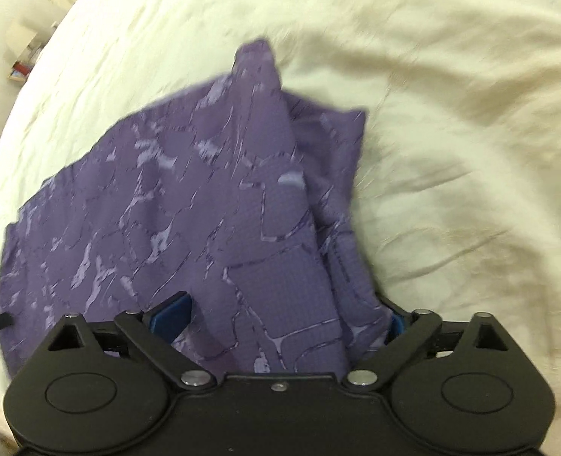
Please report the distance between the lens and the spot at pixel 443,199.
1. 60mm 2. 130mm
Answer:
2. 130mm
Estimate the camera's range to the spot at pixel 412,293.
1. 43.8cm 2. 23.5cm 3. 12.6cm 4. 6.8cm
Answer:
3. 12.6cm
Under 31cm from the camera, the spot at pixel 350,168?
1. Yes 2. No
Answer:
1. Yes
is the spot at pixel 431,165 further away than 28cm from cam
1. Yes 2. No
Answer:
2. No
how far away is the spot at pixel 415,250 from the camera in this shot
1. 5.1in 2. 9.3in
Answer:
1. 5.1in
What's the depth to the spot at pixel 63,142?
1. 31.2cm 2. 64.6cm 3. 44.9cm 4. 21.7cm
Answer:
1. 31.2cm
